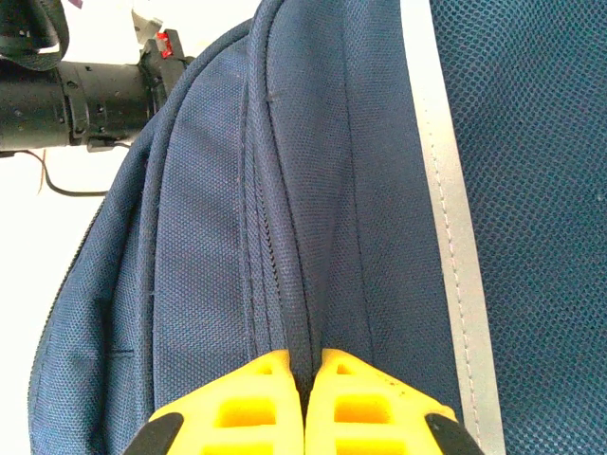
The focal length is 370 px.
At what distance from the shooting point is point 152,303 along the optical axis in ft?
0.378

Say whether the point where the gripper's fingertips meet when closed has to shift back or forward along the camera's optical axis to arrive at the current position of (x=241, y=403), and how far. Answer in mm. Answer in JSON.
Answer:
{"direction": "back", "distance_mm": 23}

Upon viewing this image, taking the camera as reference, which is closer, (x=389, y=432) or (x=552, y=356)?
(x=389, y=432)

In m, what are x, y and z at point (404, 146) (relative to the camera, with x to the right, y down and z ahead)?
(0.031, -0.026, 0.114)

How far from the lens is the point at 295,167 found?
0.093 meters

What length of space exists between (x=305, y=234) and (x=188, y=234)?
0.143ft

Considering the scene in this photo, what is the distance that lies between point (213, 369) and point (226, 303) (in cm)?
1.9

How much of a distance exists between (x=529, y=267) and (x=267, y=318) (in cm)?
7.8

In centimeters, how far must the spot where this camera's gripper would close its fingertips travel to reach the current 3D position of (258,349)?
1.4

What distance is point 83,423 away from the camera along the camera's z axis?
0.404 ft

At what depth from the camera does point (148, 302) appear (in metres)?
0.115

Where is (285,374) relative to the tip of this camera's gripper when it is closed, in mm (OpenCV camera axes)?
(-5, -5, -16)

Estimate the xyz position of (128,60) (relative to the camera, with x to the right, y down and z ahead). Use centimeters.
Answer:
(-19.8, -19.4, 41.9)

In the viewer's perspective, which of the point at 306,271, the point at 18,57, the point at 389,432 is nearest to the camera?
the point at 389,432

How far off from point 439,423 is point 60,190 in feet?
1.574

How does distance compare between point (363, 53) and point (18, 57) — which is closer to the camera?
point (363, 53)

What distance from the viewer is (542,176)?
111 millimetres

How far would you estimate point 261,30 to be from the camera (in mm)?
102

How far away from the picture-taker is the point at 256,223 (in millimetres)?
101

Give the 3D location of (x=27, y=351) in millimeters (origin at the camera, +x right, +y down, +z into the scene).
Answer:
(-302, 131, 403)

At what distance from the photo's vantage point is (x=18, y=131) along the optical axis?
0.223m

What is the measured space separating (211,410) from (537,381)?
3.74 inches

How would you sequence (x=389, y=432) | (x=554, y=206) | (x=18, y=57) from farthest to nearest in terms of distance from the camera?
(x=18, y=57)
(x=554, y=206)
(x=389, y=432)

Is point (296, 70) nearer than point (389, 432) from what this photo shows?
No

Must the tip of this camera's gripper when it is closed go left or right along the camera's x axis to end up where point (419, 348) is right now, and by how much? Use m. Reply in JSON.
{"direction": "right", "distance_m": 0.034}

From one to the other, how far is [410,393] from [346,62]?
0.096 metres

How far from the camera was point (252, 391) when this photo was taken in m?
0.071
